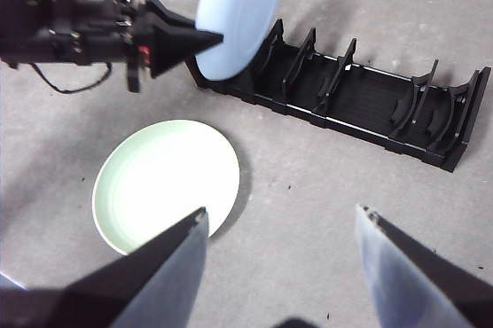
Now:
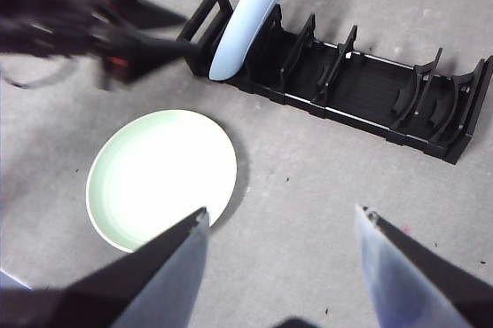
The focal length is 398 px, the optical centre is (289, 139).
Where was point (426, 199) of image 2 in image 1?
[425, 206]
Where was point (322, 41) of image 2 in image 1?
[322, 54]
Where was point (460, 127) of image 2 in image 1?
[456, 135]
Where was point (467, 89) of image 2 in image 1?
[463, 100]
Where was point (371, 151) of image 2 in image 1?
[371, 159]
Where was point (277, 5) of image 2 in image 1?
[279, 20]
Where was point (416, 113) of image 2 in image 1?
[413, 122]
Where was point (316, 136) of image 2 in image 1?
[316, 146]
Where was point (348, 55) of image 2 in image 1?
[347, 67]
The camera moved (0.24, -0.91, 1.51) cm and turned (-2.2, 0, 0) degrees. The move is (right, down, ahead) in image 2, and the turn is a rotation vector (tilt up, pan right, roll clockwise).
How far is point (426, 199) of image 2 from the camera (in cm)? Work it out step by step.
Same point in image 1: (425, 206)
Lens distortion: small
Without the rotation = (425, 206) rotated by (2.2, 0, 0) degrees = (424, 190)
Disparity in y = 190 − 199 = -9 px, too small to triangulate
Depth ≈ 49.4 cm
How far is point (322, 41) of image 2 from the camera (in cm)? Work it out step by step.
Same point in image 1: (322, 54)
Lens distortion: small
Without the rotation = (322, 54) rotated by (2.2, 0, 0) degrees = (322, 38)
Disparity in y = 38 − 41 = -3 px, too small to triangulate
Depth ≈ 59.1 cm
